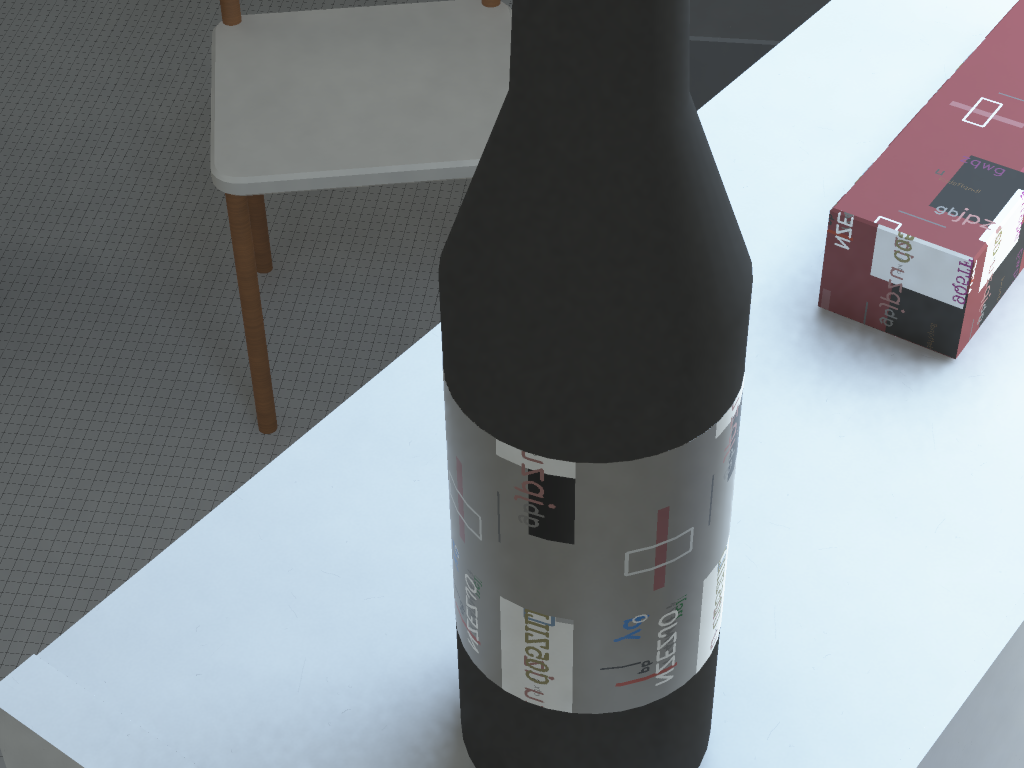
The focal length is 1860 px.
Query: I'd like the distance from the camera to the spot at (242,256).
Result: ~251.5 cm.
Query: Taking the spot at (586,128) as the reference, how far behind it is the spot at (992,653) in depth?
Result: ~14.5 cm.
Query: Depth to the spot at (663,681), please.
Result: ~39.9 cm.
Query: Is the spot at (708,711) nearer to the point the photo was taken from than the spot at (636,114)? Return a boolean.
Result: False
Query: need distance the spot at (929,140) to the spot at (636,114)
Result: ~26.9 cm.
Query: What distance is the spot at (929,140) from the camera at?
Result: ~56.1 cm.
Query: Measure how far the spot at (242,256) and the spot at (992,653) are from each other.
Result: ~212.3 cm.
